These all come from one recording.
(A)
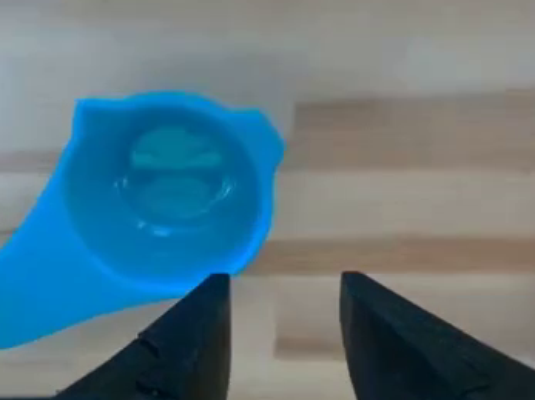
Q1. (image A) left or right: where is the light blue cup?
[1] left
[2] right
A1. 1

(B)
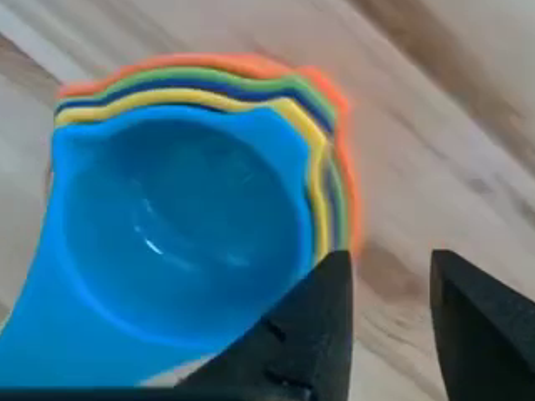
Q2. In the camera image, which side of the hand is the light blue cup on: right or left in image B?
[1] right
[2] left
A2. 2

